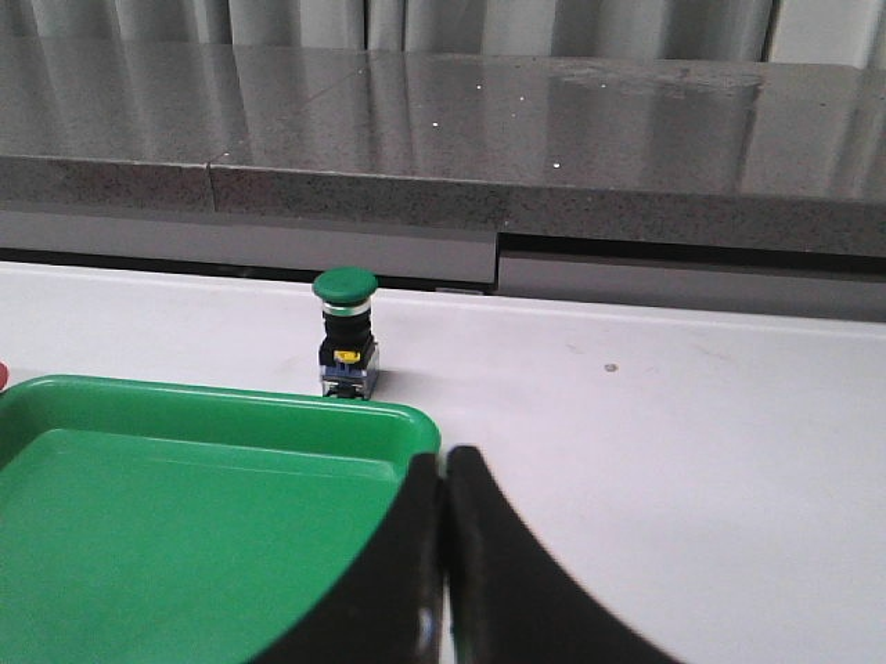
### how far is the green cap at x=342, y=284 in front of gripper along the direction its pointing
282 millimeters

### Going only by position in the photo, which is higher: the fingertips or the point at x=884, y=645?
the fingertips

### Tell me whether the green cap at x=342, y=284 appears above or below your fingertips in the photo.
above

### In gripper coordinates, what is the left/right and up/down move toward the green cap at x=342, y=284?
left by 62 millimeters and down by 52 millimeters

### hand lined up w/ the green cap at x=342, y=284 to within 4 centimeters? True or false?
false

